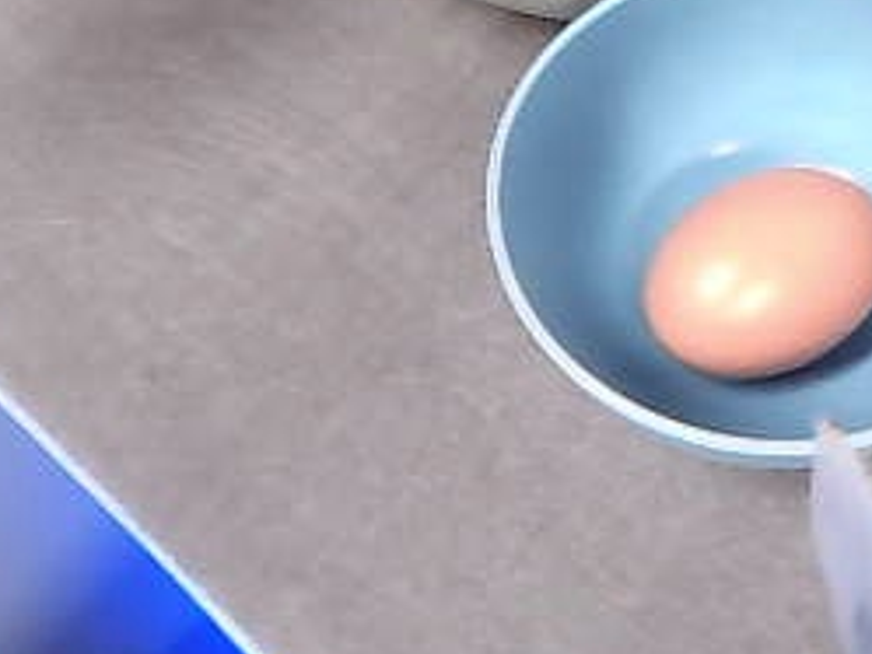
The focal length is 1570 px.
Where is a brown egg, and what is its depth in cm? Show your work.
Position in the image: (772, 274)
Endpoints: (714, 190), (825, 356)
Apparent size = sqrt((825 - 714)**2 + (356 - 190)**2) = 200 px
Physical size ~ 4.3 cm
Distance = focal length * physical size / apparent size = 1570 * 4.3 / 200 = 33.8 cm
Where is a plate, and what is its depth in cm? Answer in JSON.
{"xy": [628, 110], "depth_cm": 37.3}
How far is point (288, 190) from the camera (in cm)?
41.6
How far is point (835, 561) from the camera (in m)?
0.130
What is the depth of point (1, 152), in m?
0.437
